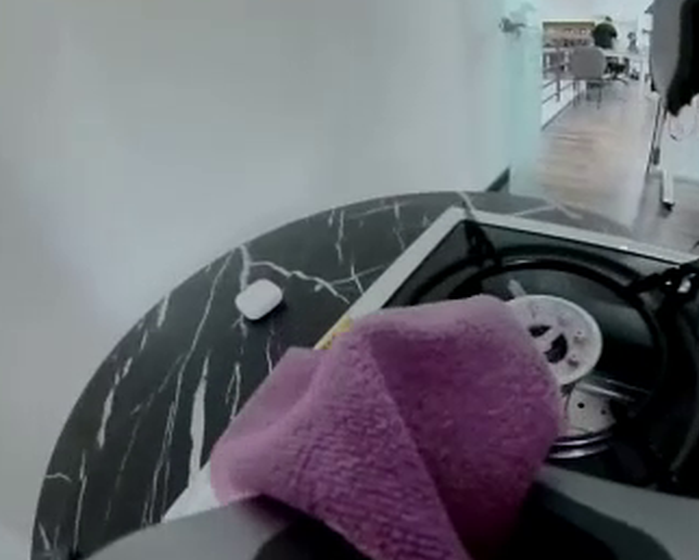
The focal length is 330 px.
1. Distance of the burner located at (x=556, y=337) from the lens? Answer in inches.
The camera is 6.4 inches from the burner located at (x=556, y=337).
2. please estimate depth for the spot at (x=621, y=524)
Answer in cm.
Around 4.3 centimetres.
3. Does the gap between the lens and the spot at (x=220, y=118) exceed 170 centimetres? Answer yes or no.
No
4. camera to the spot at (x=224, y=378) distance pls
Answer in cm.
Roughly 33.9 centimetres from the viewpoint.
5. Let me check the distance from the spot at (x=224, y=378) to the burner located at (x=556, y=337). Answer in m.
Somewhere around 0.313 metres.
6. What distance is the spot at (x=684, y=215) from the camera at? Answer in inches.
Roughly 50.4 inches from the viewpoint.
